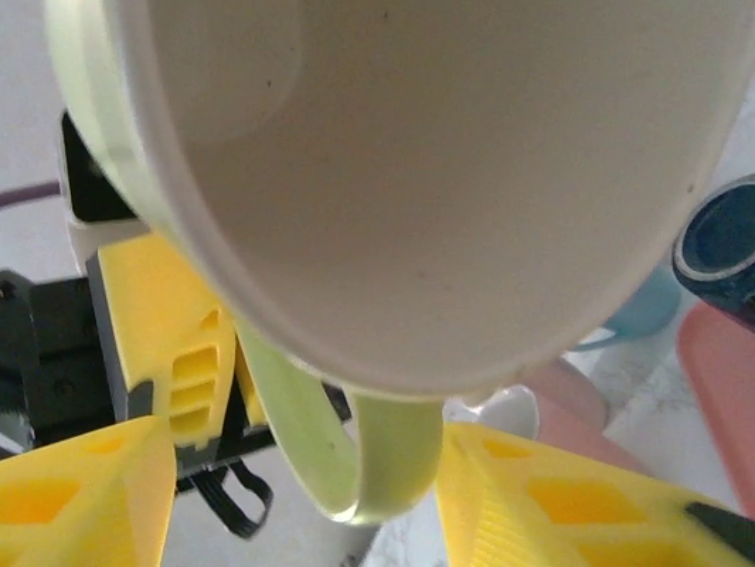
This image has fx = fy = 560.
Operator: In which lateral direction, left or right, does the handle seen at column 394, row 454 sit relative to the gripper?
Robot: I'd say right.
